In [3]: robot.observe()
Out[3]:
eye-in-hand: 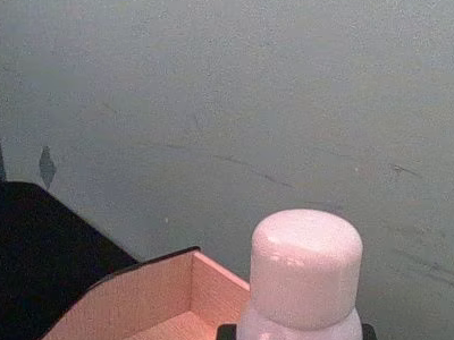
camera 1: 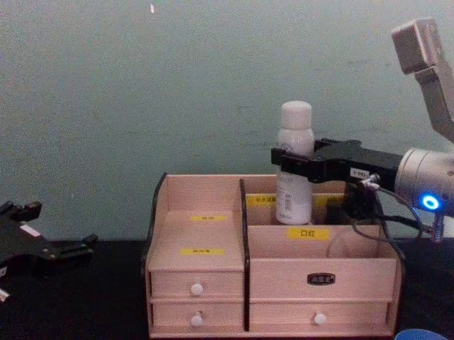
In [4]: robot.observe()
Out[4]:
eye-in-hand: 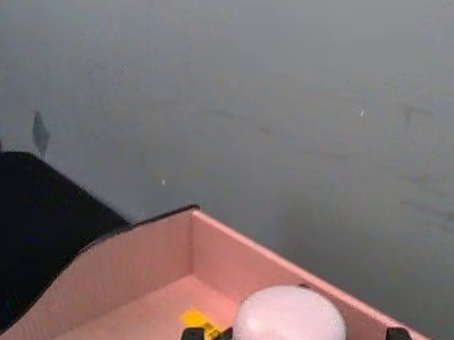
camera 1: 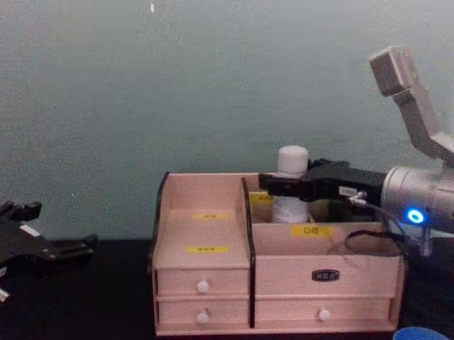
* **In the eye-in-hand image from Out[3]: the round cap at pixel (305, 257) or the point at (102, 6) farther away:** the point at (102, 6)
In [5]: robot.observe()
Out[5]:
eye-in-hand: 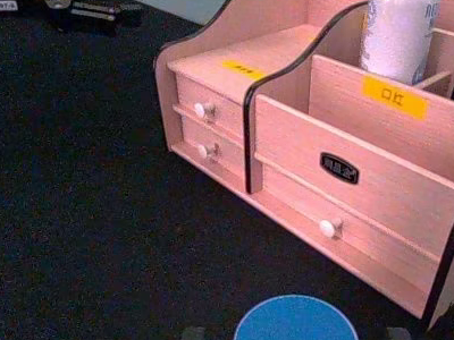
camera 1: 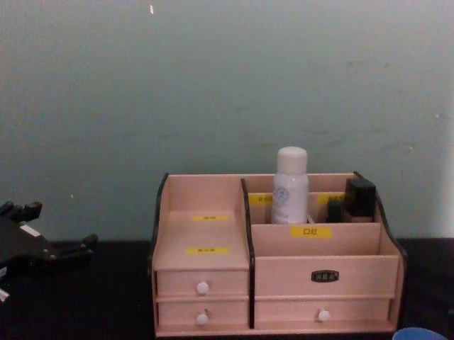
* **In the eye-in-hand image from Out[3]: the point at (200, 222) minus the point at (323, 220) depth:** 36.7 cm
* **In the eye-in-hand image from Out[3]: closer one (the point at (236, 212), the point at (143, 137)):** the point at (236, 212)
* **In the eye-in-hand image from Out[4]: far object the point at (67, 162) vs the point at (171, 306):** the point at (67, 162)
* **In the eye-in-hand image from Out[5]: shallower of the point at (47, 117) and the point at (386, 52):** the point at (386, 52)
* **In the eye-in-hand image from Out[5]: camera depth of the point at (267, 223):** 33.9 cm
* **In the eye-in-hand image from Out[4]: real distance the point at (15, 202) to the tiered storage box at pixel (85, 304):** 41.1 cm
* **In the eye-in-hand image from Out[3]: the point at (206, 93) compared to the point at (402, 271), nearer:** the point at (402, 271)
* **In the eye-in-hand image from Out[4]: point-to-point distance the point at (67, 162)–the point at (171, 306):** 48.2 cm
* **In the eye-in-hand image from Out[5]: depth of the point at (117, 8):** 41.4 cm
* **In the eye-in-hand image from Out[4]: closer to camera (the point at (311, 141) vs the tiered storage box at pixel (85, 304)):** the tiered storage box at pixel (85, 304)
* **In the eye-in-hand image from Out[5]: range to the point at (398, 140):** 29.5 cm
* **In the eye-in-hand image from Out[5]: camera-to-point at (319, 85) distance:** 33.6 cm
